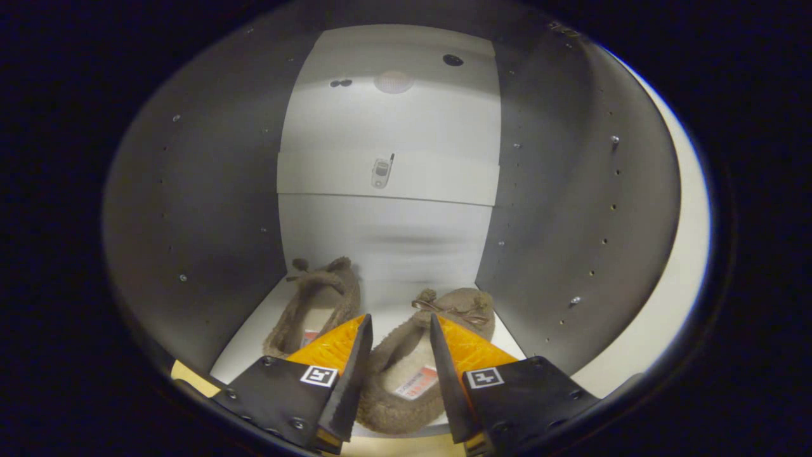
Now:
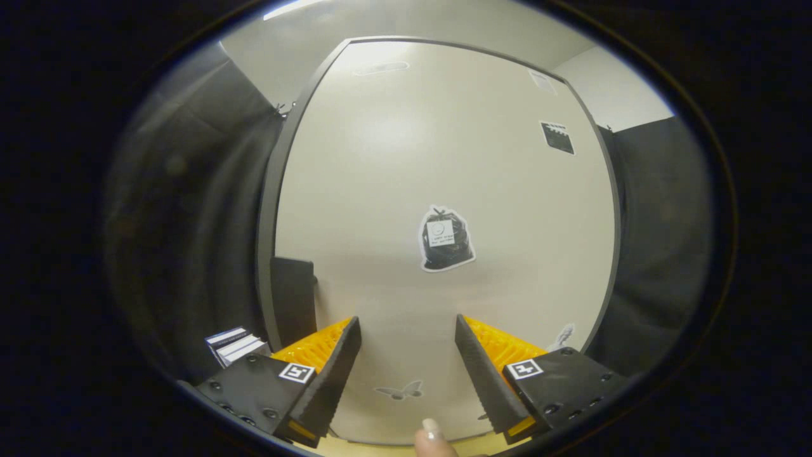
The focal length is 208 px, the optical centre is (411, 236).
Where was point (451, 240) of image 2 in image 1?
out of view
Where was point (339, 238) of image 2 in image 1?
out of view
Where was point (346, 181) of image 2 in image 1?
out of view
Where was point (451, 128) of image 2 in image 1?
out of view
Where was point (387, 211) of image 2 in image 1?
out of view
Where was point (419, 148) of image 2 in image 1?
out of view
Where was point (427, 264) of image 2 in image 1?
out of view
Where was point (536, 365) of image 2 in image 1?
on the gripper
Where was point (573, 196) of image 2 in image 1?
out of view
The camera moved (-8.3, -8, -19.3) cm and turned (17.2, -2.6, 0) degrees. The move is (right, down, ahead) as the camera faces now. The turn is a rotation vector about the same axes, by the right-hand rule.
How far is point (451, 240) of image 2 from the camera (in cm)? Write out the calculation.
Match in image 1: out of view, so can't triangulate
Depth by eye ≈ 15.5 cm
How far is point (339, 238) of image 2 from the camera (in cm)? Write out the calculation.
Match in image 1: out of view, so can't triangulate
Depth by eye ≈ 15.7 cm
